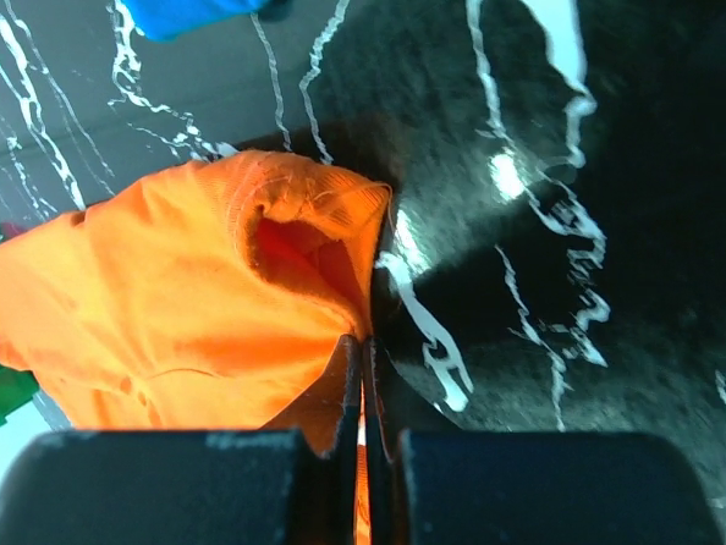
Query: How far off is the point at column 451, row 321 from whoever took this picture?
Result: 0.126 m
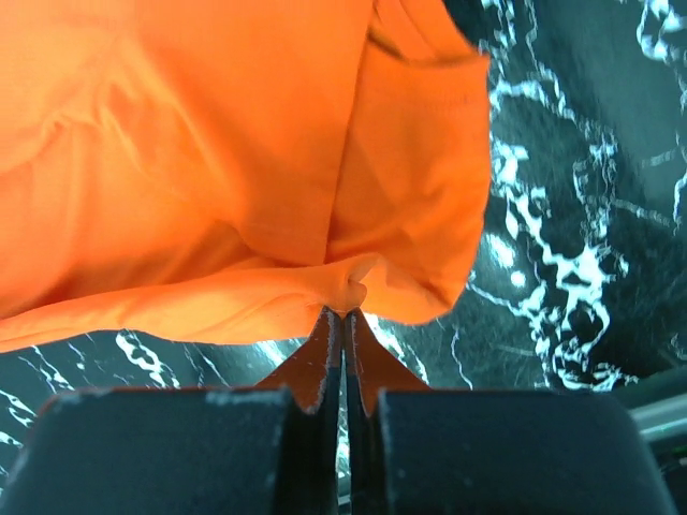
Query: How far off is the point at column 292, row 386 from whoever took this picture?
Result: 0.080 m
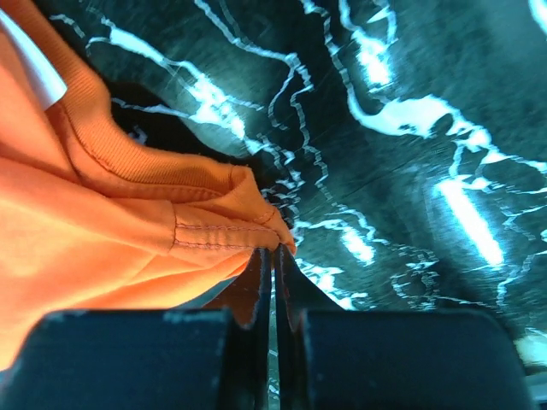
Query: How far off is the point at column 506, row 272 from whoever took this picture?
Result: 0.164 m
